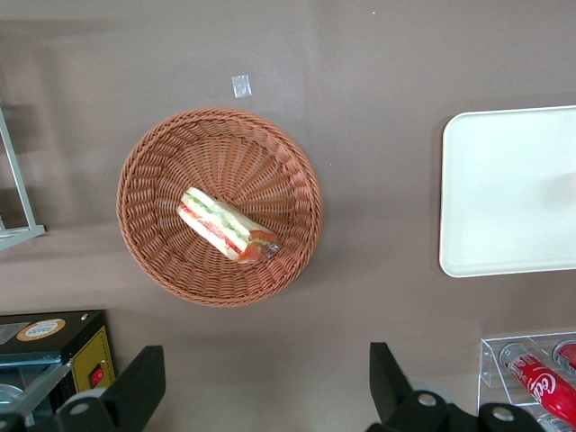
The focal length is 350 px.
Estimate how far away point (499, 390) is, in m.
0.64
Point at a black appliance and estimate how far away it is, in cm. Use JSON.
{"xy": [54, 352], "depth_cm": 47.0}
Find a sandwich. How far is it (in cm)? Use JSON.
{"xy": [226, 226], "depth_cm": 46.2}
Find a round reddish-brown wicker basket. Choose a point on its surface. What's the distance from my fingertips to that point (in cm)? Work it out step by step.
Where the fingertips would meet: pixel (264, 333), depth ≈ 16.3 cm
Round reddish-brown wicker basket: pixel (148, 247), depth ≈ 53.2 cm
Forward = object depth − fingertip depth = 53.2 − 16.3 = 36.9 cm
Right of the fingertips ≈ -20.4 cm
Down from the fingertips ≈ -1.2 cm
Distance = √(forward² + right² + down²) = √(36.9² + (-20.4)² + (-1.2)²) = 42.2 cm
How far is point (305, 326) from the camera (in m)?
0.60
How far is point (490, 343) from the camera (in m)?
0.62
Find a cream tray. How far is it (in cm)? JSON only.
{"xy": [508, 199], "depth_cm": 55.7}
